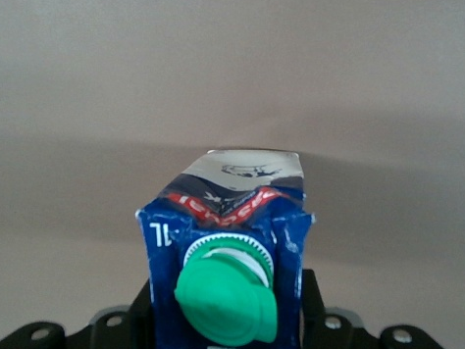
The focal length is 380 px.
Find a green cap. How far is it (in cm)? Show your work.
Position in the image: (225, 296)
Edges: (220, 233), (229, 345)
Apparent size = √((229 - 220)² + (345 - 233)²) = 112 px
Actual size ≈ 3.7 cm
Distance = focal length × actual size / apparent size = 380 × 3.7 / 112 = 12.6 cm
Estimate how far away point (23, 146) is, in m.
0.319
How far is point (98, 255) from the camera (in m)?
0.346
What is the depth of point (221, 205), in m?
0.151
